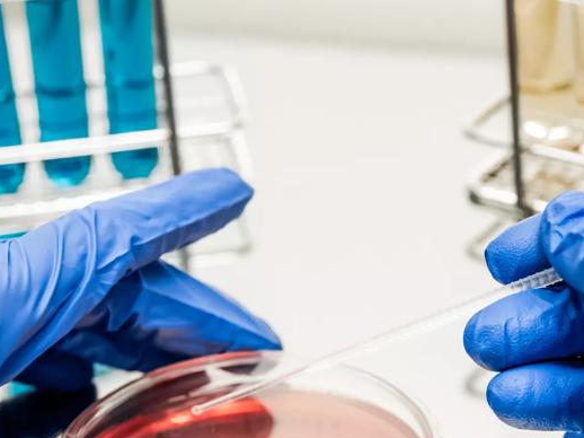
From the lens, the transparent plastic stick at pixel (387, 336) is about 21 inches away.
